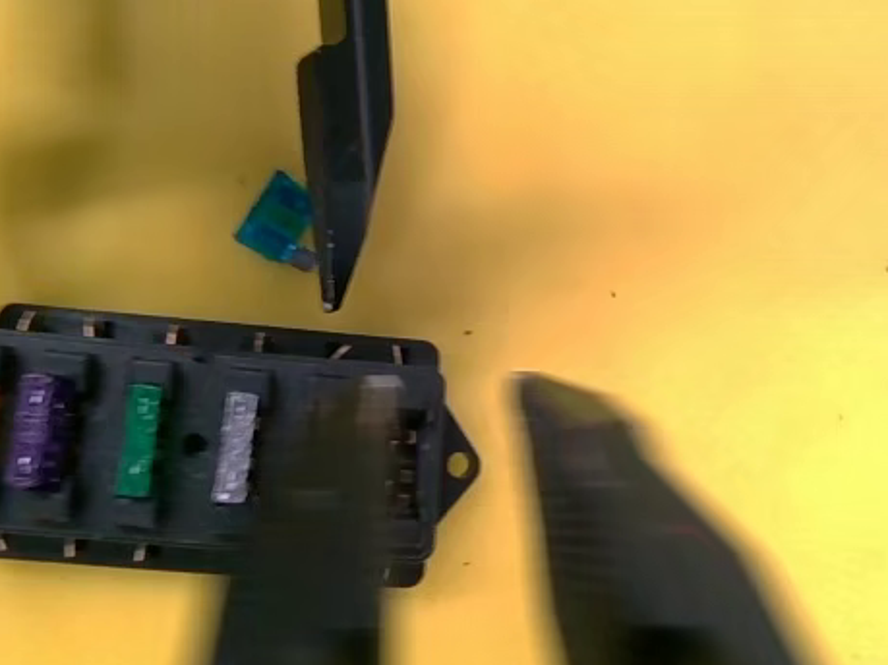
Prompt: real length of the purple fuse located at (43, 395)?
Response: Around 2.1 cm.

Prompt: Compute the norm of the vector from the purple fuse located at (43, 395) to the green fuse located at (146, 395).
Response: Around 1.8 cm.

